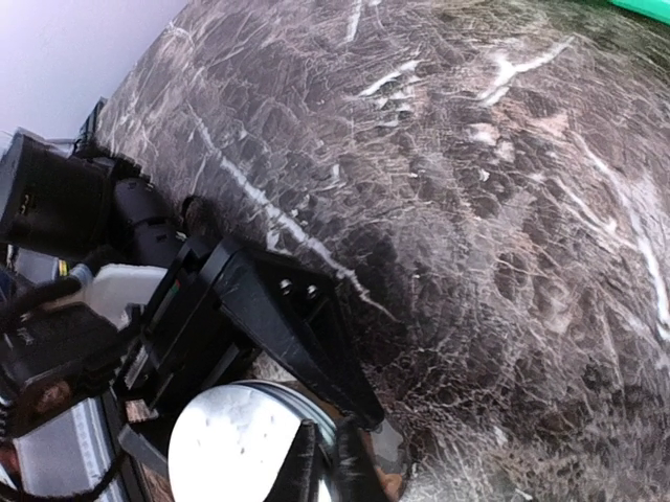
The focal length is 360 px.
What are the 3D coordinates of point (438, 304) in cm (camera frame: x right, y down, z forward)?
(4.9, 2.3, 15.1)

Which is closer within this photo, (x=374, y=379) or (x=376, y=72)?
(x=374, y=379)

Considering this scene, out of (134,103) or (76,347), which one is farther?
(134,103)

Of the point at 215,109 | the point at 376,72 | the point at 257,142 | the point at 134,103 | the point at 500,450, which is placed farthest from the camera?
the point at 134,103

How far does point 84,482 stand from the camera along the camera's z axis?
0.902 ft

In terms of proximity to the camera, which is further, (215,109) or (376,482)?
(215,109)

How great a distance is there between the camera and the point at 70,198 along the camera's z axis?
5.83 inches

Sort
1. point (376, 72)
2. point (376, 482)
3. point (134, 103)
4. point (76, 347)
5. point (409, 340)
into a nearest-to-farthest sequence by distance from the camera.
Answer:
1. point (376, 482)
2. point (76, 347)
3. point (409, 340)
4. point (376, 72)
5. point (134, 103)

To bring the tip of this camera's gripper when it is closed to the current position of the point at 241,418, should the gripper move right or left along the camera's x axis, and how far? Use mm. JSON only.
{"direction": "left", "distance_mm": 29}

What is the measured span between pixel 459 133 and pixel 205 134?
206 mm

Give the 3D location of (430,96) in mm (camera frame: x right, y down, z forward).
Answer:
(57, -84, 176)

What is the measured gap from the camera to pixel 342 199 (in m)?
0.190

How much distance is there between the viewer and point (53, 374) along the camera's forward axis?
0.075m

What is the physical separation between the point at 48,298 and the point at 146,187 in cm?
13.8

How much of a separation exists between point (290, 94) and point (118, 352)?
0.654 feet

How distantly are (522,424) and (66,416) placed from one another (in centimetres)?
45.2

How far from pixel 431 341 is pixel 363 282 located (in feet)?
0.144

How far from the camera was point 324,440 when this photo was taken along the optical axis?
0.318ft

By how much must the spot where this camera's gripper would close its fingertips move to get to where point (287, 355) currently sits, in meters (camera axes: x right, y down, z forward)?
(-0.014, -0.016, 0.028)

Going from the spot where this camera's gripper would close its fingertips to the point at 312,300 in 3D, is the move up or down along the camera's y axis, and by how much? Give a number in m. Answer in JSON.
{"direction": "up", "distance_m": 0.030}

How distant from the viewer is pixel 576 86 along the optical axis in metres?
0.134

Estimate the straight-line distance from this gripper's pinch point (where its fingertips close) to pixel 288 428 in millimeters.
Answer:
14

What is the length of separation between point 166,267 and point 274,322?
2.96 inches

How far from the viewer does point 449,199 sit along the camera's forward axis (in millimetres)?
159

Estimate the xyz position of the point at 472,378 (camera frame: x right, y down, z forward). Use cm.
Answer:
(6.2, 5.3, 13.5)

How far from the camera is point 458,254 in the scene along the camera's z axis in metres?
0.151

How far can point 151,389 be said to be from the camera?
6.38 inches
